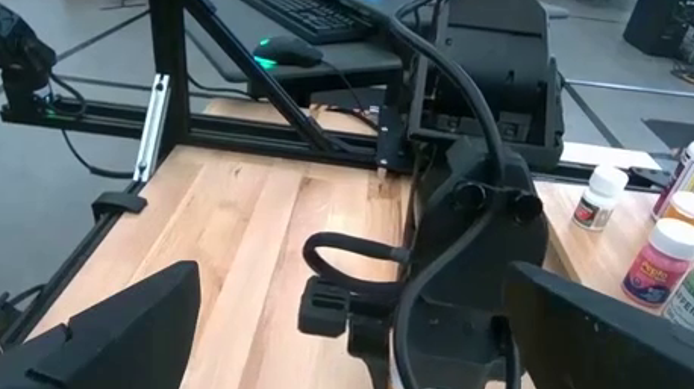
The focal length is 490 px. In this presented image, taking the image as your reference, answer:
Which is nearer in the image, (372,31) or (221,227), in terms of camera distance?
(221,227)

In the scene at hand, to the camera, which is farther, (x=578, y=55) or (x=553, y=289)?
(x=578, y=55)

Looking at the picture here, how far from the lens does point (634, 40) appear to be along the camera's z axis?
15.074ft

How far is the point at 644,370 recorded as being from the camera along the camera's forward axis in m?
0.071

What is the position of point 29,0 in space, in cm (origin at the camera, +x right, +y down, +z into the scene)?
(-271.7, -166.3, 401.2)

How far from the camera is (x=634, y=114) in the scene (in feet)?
10.852

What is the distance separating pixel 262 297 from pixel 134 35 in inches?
143.50

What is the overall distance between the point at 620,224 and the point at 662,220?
12.4 cm

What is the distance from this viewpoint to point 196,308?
0.102 meters

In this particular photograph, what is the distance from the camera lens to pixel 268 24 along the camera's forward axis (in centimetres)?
103.6

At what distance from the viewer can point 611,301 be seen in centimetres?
8.7

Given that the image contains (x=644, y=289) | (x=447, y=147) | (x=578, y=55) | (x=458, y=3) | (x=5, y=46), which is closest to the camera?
(x=447, y=147)

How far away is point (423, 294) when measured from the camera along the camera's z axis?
0.237 metres

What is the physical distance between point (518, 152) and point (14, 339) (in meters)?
0.433

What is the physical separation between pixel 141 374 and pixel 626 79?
4360 millimetres

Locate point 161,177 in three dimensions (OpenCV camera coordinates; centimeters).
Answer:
(-25.0, -2.2, 64.6)

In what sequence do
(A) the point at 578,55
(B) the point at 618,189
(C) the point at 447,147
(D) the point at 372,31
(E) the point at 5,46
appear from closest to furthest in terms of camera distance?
1. (C) the point at 447,147
2. (B) the point at 618,189
3. (E) the point at 5,46
4. (D) the point at 372,31
5. (A) the point at 578,55

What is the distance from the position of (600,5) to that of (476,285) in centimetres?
618.0

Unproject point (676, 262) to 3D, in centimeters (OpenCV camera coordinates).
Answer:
(29.4, 6.1, 46.1)

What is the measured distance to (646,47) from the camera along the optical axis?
448.7cm

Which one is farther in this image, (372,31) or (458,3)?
(372,31)

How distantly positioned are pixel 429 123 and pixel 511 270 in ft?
0.573

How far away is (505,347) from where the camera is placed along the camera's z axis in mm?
259
